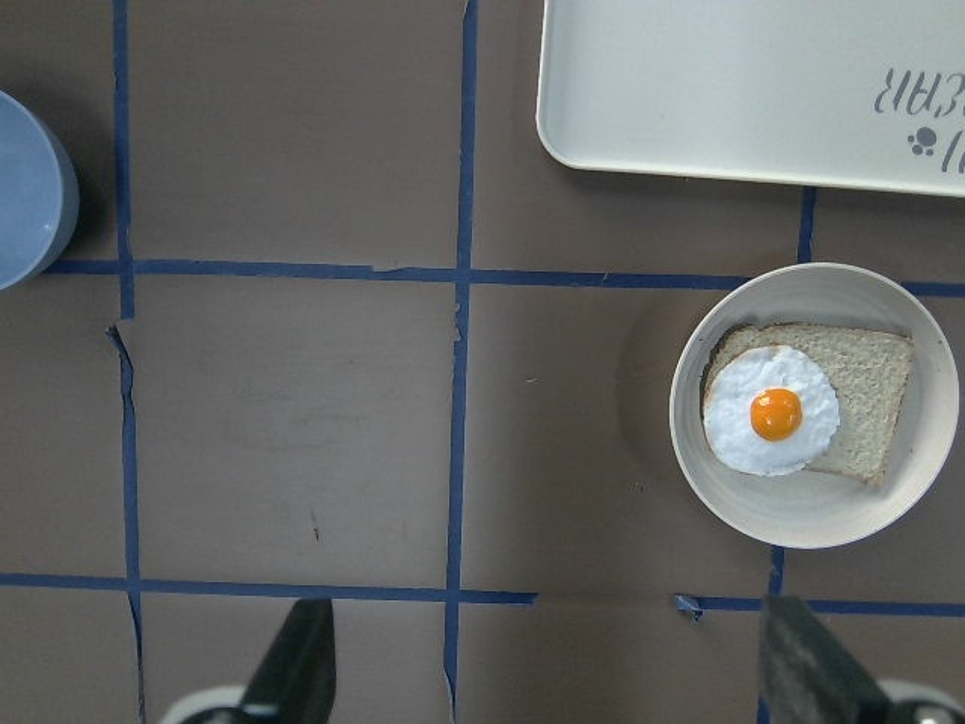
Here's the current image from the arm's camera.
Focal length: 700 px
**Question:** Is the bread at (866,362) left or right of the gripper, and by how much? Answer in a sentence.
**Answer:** In the left-right direction, the bread at (866,362) is displaced from the claw by 25.0 cm to the right.

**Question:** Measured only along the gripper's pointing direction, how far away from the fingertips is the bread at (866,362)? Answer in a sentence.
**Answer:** The axial distance from the jaws to the bread at (866,362) is 32.6 cm.

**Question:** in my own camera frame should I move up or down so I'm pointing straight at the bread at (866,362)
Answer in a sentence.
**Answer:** The gripper, to aim squarely at the bread at (866,362), must move in the image up.

